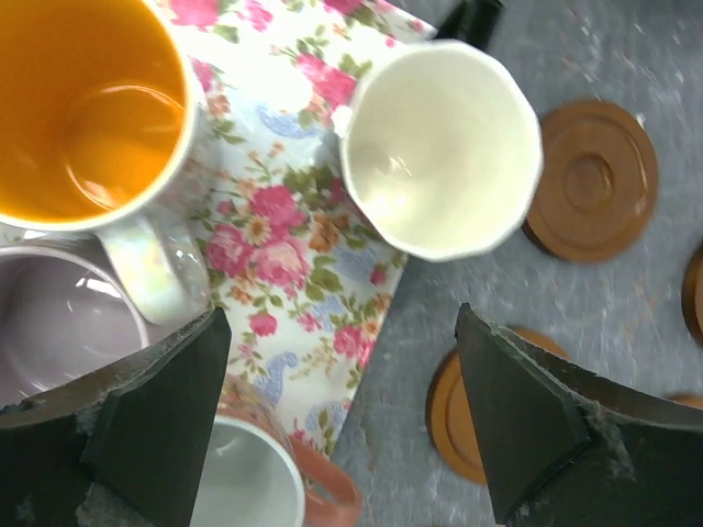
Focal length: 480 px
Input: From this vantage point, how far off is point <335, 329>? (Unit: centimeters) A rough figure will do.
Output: 29 centimeters from the camera.
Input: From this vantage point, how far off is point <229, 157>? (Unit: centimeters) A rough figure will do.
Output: 27 centimeters from the camera.
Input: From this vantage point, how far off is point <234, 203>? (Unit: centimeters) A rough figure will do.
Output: 27 centimeters from the camera.
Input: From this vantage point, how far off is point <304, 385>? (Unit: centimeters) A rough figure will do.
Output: 29 centimeters from the camera.
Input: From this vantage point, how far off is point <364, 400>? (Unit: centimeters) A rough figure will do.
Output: 31 centimeters from the camera.
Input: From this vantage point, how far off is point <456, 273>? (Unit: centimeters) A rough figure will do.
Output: 31 centimeters from the camera.
